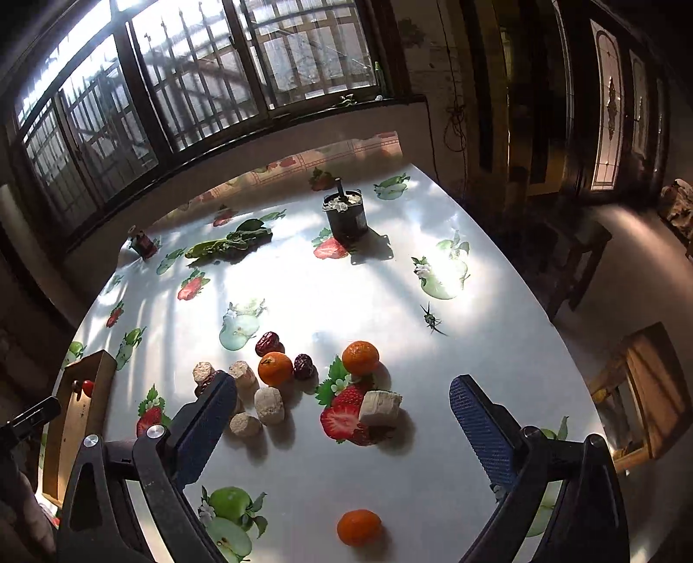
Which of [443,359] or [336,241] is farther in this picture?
[336,241]

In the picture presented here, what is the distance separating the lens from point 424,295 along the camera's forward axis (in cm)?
29.0

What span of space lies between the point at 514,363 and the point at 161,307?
0.53 meters

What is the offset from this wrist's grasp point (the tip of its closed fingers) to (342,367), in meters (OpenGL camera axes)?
(-0.001, -0.030, -0.124)

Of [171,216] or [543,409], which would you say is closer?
[543,409]

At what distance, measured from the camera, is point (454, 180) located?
4.214 feet

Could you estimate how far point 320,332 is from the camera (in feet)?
0.95

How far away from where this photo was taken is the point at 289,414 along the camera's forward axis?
0.755 ft

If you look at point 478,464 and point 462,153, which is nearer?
point 478,464

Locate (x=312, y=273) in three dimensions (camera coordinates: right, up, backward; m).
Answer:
(-0.041, 0.035, -0.362)

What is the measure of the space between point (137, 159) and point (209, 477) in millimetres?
1694

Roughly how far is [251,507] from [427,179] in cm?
52.3

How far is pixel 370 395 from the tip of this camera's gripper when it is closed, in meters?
0.08

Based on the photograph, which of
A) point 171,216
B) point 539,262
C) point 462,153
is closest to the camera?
point 171,216

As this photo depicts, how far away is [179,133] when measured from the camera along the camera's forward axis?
1.03 metres

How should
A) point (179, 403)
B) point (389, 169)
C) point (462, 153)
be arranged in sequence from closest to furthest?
1. point (179, 403)
2. point (389, 169)
3. point (462, 153)

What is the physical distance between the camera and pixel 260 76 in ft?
2.94

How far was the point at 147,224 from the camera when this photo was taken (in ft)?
3.89

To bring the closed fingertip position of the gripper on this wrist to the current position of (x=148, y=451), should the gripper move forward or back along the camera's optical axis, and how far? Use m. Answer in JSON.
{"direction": "back", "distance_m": 0.077}

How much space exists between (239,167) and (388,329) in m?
1.19

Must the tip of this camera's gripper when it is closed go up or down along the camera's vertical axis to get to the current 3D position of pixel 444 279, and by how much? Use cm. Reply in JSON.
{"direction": "up", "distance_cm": 6.0}

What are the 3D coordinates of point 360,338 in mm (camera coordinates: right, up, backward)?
(18, -41, -272)

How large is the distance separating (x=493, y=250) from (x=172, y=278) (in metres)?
0.56

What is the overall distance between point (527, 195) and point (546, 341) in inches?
48.77

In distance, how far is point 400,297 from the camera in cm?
29.7

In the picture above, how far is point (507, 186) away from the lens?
973mm

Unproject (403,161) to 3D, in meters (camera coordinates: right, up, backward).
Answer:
(0.140, 0.312, -0.535)
